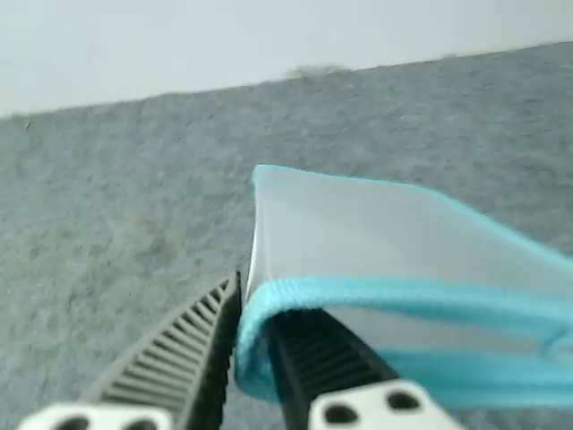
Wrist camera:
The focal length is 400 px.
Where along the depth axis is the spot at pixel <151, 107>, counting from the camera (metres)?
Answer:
Around 0.425 metres.
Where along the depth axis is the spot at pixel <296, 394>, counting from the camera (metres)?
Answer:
Around 0.084 metres.
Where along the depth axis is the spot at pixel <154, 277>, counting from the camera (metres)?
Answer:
Around 0.273 metres.
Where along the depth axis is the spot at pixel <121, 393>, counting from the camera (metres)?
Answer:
Around 0.079 metres.
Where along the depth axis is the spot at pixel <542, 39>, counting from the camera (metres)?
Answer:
Around 0.428 metres.
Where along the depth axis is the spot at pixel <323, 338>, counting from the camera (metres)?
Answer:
Around 0.101 metres.
